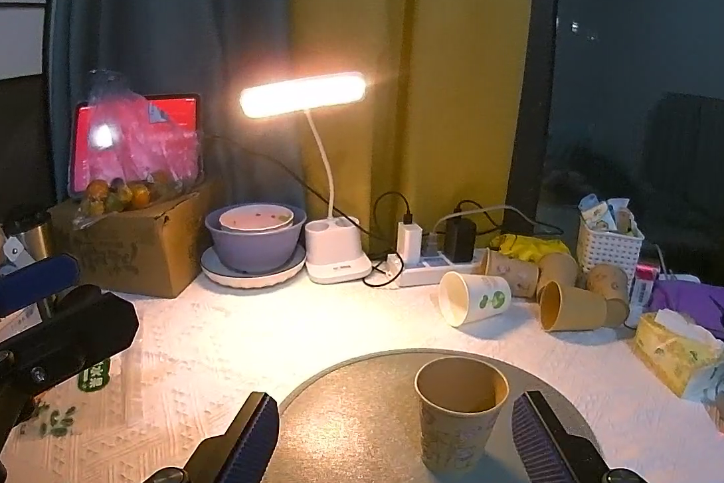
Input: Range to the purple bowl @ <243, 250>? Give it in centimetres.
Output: 58.4
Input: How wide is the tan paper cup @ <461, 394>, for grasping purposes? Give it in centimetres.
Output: 5.7
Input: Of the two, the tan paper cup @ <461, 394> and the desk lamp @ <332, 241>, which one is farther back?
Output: desk lamp
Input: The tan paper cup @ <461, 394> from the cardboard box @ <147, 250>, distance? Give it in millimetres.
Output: 469
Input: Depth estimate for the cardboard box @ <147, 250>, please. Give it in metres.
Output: 0.509
